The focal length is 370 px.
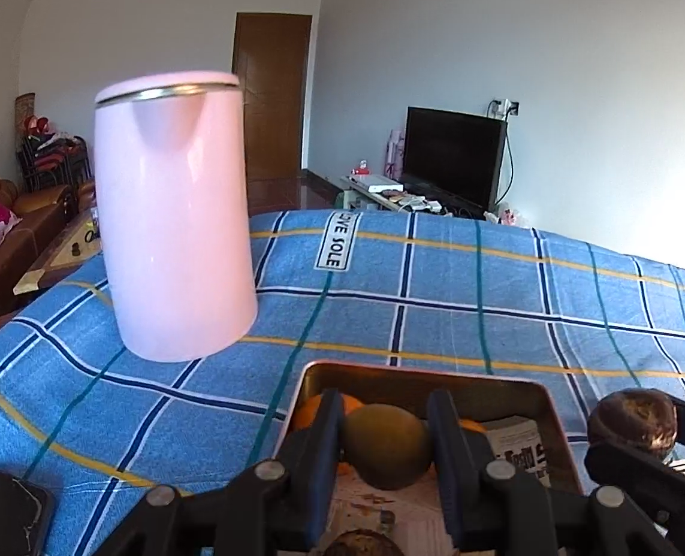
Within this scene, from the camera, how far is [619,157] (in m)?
1.05

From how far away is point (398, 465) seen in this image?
0.299ft

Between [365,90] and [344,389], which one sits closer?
[344,389]

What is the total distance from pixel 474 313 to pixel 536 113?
149.9 centimetres

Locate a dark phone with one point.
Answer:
[0,552]

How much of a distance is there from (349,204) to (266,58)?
2.55 meters

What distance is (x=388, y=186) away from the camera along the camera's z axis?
2160 millimetres

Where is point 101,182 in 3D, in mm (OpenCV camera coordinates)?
(-176, -72, 217)

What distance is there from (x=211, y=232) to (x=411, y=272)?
208mm

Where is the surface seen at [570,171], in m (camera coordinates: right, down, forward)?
(0.935, -0.471, 1.276)

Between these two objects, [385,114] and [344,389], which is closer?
[344,389]

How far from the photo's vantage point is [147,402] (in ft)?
0.73

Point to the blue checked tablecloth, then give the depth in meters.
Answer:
(516, 289), 0.359 meters

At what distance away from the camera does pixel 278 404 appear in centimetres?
23.7

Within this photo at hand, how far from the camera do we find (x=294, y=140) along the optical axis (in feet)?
13.97

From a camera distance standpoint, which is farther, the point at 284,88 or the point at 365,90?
the point at 284,88

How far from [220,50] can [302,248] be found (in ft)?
13.46

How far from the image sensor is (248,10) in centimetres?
324.4

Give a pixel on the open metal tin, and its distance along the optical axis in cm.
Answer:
[426, 375], 20.5 cm

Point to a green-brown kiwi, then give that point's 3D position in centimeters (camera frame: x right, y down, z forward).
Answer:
[388, 443], at (1.2, 4.5, 9.3)

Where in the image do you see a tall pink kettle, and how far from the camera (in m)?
[174, 217], 0.234 m

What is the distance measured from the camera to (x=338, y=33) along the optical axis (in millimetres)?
3138
